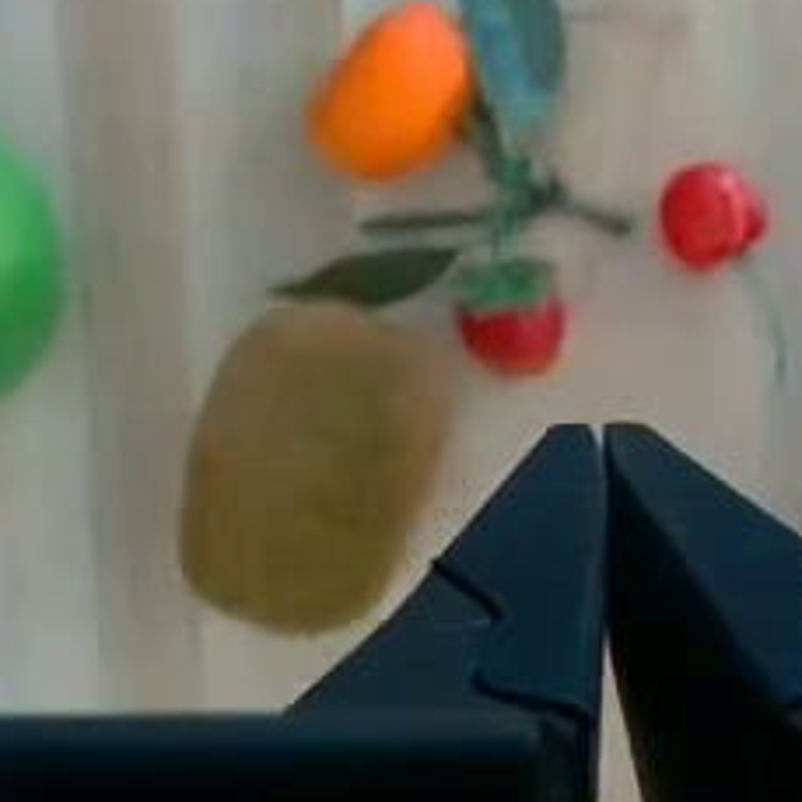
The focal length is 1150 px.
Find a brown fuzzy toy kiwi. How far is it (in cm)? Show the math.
Pixel: (313, 464)
Endpoints: (253, 621), (368, 312)
Size in the image = √((368 − 253)² + (621 − 312)²) = 330 px
Actual size ≈ 6.8 cm
Distance from the camera = focal length × actual size ÷ size in the image = 1150 × 6.8 ÷ 330 = 23.7 cm
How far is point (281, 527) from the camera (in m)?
0.229
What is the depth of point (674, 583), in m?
0.076
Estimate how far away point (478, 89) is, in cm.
26.6
